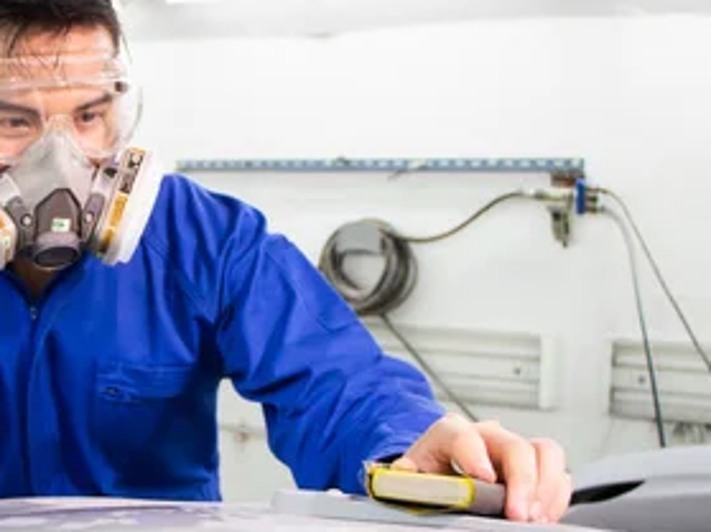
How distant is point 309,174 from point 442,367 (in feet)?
2.63

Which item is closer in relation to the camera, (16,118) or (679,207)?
(16,118)

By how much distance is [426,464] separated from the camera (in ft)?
4.13

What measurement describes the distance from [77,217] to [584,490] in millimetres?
1114

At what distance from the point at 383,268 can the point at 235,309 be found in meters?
1.61

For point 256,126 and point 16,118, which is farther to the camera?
point 256,126

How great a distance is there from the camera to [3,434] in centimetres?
153

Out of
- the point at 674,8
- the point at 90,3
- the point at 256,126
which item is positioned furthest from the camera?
the point at 256,126

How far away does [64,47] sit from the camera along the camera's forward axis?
1.42 meters

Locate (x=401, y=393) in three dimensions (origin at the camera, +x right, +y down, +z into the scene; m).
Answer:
(0.07, 0.20, 1.44)

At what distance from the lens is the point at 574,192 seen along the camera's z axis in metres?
2.90

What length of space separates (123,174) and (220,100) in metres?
1.91

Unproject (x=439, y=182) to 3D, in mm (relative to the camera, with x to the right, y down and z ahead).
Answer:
(263, -270, 3091)

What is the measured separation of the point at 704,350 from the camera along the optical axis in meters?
2.85

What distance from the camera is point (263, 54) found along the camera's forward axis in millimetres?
3288

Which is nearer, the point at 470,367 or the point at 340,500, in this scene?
the point at 340,500

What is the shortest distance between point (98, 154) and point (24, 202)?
15cm

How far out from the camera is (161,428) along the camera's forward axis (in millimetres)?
1585

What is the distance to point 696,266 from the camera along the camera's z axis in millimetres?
2865

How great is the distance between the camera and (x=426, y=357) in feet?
10.3

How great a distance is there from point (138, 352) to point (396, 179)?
1738 mm

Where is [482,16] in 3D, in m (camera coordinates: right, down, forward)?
(0.38, -0.77, 2.99)

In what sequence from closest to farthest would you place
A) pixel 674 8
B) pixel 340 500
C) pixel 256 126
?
pixel 340 500, pixel 674 8, pixel 256 126
